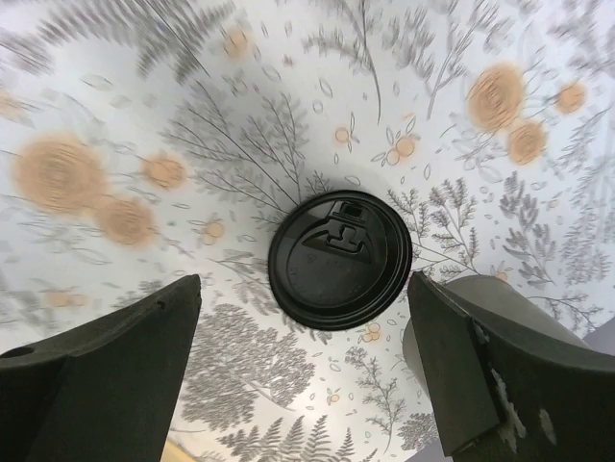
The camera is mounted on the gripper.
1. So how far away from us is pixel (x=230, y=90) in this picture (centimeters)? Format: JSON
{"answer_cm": 20.8}
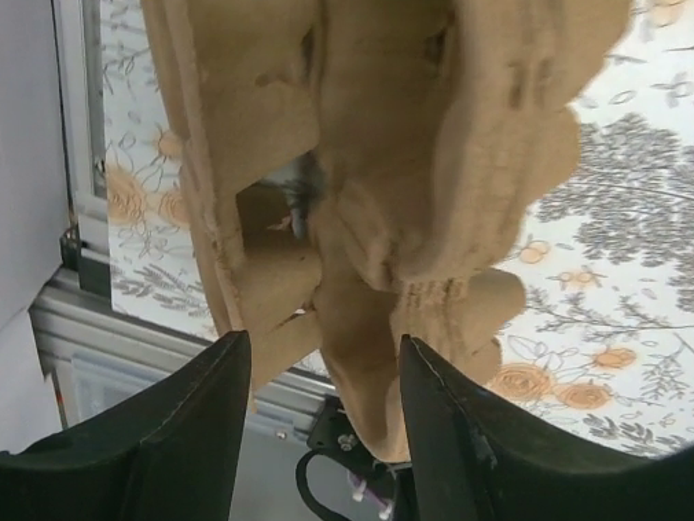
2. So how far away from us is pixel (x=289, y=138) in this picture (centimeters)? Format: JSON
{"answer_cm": 17.8}
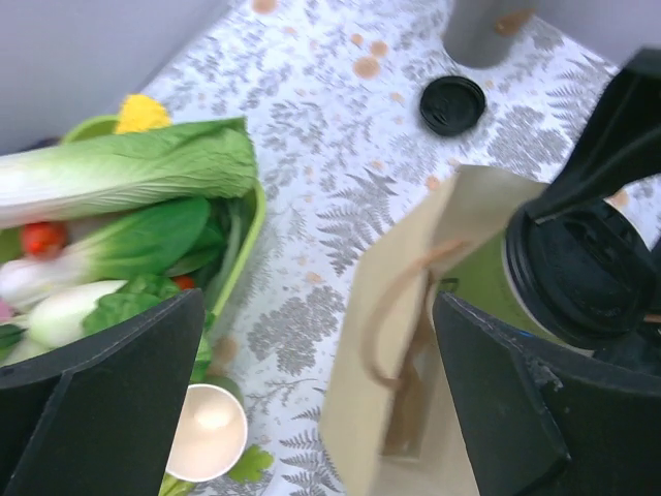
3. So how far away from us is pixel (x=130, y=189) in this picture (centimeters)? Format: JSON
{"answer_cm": 40.6}
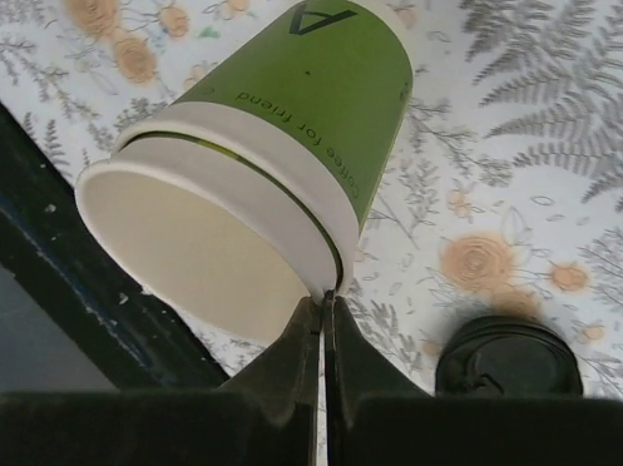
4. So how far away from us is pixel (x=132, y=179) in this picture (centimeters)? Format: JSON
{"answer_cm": 15.9}
